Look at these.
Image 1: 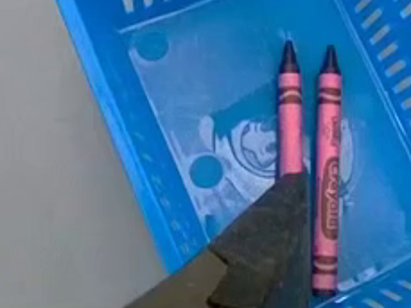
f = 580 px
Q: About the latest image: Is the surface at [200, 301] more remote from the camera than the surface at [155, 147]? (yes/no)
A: no
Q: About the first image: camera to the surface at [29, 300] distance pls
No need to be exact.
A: The picture puts the surface at [29, 300] at a depth of 204mm.
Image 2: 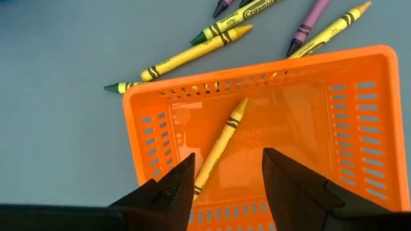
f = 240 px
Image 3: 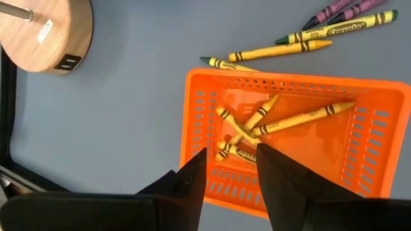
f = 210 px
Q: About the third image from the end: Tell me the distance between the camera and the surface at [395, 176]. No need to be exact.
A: The surface at [395, 176] lies at roughly 215mm from the camera.
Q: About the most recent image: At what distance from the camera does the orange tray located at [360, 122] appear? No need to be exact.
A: The camera sees the orange tray located at [360, 122] at a depth of 172mm.
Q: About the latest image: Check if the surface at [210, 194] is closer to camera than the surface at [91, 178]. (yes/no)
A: yes
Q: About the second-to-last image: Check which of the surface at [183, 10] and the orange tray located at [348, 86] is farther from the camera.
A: Of the surface at [183, 10] and the orange tray located at [348, 86], the camera is farther from the surface at [183, 10].
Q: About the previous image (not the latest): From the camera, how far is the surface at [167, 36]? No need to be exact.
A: Looking through the camera, the surface at [167, 36] is about 189mm away.
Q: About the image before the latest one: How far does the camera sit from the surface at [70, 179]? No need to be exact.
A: Measured from the camera, the surface at [70, 179] is 203mm away.
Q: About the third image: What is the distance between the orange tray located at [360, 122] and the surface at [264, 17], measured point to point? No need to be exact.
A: A straight line from the orange tray located at [360, 122] to the surface at [264, 17] would be 127mm long.
